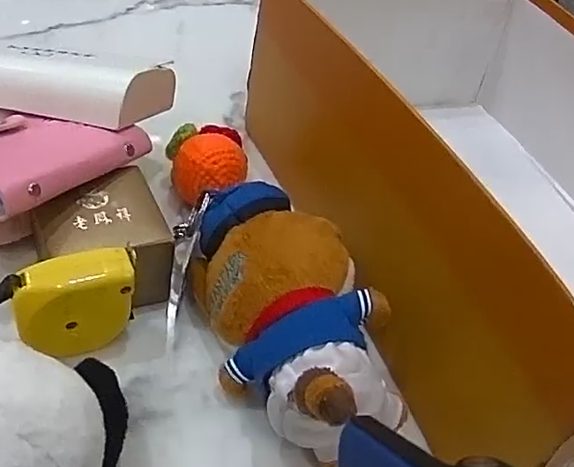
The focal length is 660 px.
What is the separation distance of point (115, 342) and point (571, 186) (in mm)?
338

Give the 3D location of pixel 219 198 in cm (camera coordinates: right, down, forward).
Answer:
(-3.2, -1.7, 31.2)

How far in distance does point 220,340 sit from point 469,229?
0.134 meters

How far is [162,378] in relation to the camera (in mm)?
298

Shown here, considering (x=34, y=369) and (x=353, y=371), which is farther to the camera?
(x=353, y=371)

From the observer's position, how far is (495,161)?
47.9 centimetres

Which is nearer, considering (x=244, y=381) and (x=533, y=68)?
(x=244, y=381)

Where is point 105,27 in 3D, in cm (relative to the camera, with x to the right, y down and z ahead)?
(-14.8, -17.6, 52.6)

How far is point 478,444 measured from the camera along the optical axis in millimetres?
262

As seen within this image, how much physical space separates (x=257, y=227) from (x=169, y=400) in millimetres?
88

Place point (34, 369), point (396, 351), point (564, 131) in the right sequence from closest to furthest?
1. point (34, 369)
2. point (396, 351)
3. point (564, 131)

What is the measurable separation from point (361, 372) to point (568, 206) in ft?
0.914

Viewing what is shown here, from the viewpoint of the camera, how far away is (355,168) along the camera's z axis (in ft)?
1.065

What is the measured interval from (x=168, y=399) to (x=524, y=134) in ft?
1.141

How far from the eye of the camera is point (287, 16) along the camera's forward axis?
1.179 ft

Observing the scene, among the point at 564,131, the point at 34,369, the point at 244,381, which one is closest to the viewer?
the point at 34,369

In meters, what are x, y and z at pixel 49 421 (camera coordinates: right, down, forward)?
(-0.078, 0.063, 0.204)

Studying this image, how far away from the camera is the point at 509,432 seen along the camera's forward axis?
0.244m

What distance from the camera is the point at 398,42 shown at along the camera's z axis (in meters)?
0.442

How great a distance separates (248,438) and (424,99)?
0.303 m

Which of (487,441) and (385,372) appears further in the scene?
(385,372)

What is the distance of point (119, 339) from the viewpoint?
308 millimetres

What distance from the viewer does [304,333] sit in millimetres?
264
